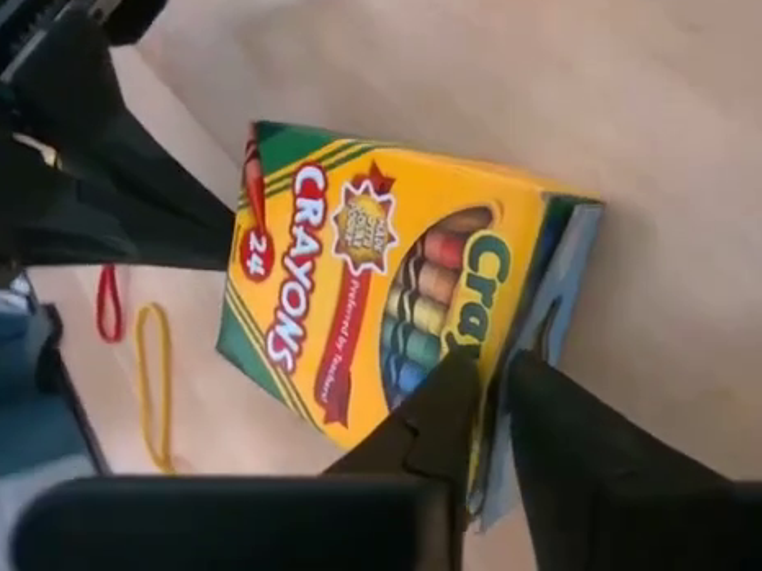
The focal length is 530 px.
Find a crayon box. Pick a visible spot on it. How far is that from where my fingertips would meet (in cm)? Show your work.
Where the fingertips would meet: at (501, 370), depth: about 10.9 cm
Crayon box: at (399, 242), depth: about 11.2 cm
Ahead = object depth - fingertip depth = 11.2 - 10.9 = 0.3 cm
Right of the fingertips: about -2.1 cm
Down from the fingertips: about -2.6 cm
Straight-line distance = sqrt(ahead^2 + right^2 + down^2) = sqrt(0.3^2 + (-2.1)^2 + (-2.6)^2) = 3.4 cm
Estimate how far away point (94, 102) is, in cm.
14.4
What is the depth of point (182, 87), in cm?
23.4
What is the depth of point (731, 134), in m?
0.100
